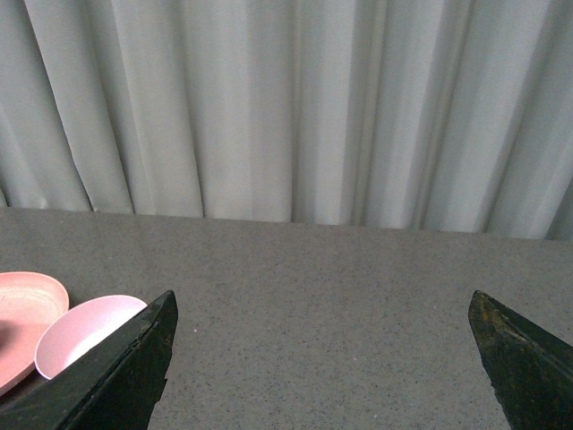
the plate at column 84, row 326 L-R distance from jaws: 0.256 m left.
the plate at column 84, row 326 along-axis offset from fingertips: 0.231 m.
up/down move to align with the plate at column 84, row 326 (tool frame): 0.260 m down.
